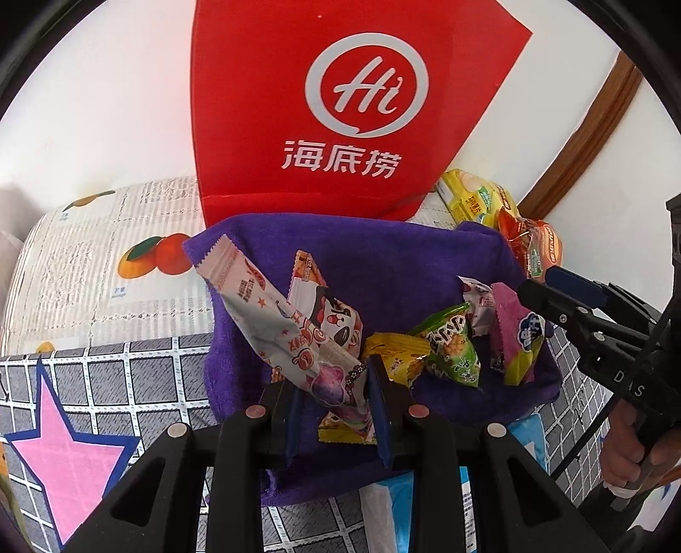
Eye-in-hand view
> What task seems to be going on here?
Small wrapped packets seem to be being moved into or out of a purple cloth-lined area.
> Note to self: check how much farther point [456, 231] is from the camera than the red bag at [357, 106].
Roughly 13.0 centimetres.
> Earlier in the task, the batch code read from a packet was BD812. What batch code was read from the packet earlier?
BD812
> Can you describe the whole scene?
A black gripper reaches over a purple cloth holding several colourful wrapped packets, with a pale pink and white one at its jaws. A red bag with a white logo stands behind, and more packets lie to the right. The surface has patterned covers with fruit prints and a pink star edged in blue, and a second black gripper held by a hand is at the right.
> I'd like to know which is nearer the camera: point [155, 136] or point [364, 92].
I'd say point [364, 92].
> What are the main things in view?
Snack packets, purple cloth, red bag, patterned covers, grippers
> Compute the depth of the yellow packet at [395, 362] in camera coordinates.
14.6 centimetres, roughly.
